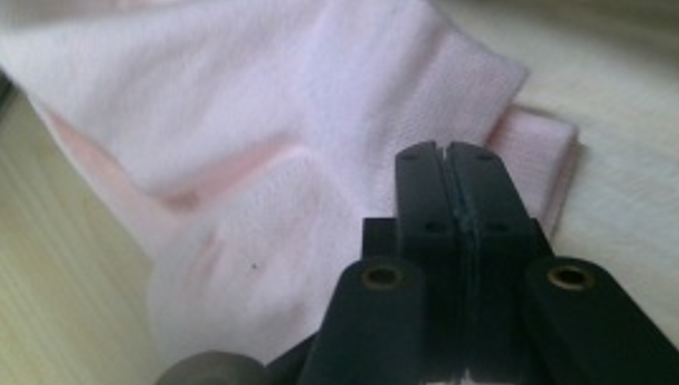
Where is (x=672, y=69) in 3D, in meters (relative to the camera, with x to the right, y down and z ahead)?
(0.068, -0.025, 0.105)

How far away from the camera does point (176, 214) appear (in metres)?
0.158

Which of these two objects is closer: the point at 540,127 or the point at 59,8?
the point at 540,127

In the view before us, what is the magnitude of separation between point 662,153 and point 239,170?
3.88 inches

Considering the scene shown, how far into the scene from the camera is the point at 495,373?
0.243ft

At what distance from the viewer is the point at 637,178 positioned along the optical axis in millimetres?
104

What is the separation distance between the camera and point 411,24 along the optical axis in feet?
0.361

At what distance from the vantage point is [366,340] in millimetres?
58

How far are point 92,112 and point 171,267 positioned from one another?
48 millimetres

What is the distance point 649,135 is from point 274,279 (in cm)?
8.7

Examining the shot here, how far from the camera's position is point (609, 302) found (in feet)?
0.201

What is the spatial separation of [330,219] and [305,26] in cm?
4.6

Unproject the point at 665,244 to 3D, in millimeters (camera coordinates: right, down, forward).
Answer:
(61, 10, 99)

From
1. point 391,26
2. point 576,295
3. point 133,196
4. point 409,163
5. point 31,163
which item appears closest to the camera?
point 576,295

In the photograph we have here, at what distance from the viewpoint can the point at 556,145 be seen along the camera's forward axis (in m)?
0.106

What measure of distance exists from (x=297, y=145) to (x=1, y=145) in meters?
0.155

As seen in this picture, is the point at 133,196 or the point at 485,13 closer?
the point at 485,13

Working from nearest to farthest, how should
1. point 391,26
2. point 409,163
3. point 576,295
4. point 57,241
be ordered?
point 576,295, point 409,163, point 391,26, point 57,241

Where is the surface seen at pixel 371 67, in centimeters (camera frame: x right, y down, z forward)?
(0.7, -2.6, 11.4)

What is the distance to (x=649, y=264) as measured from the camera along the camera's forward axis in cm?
10.0

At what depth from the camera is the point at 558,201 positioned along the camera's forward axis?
0.346ft

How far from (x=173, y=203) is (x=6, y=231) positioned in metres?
0.092

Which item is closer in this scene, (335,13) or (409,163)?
(409,163)
